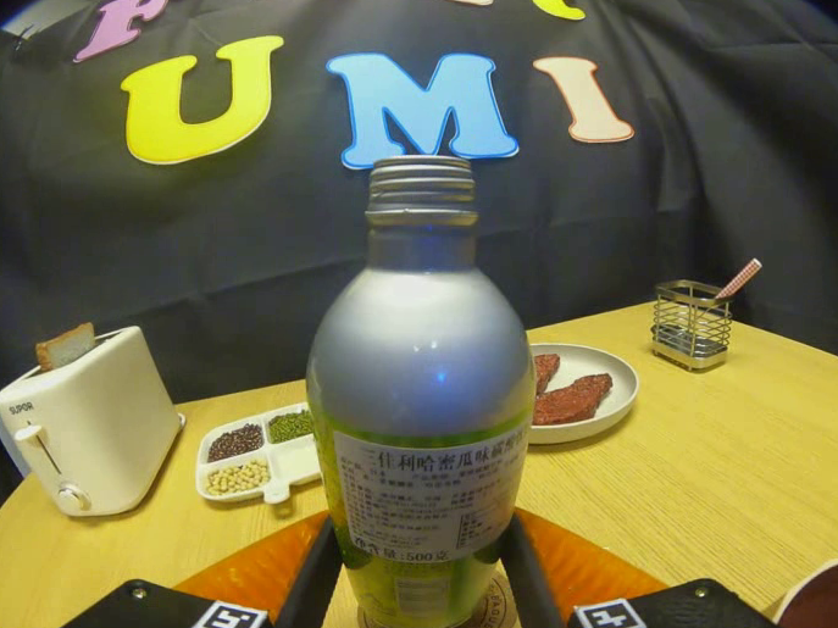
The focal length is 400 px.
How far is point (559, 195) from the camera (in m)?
0.713
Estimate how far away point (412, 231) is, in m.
0.091
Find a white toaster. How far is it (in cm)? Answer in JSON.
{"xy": [89, 415], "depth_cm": 24.9}
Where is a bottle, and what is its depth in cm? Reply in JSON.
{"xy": [420, 384], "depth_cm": 8.6}
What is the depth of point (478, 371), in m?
0.090
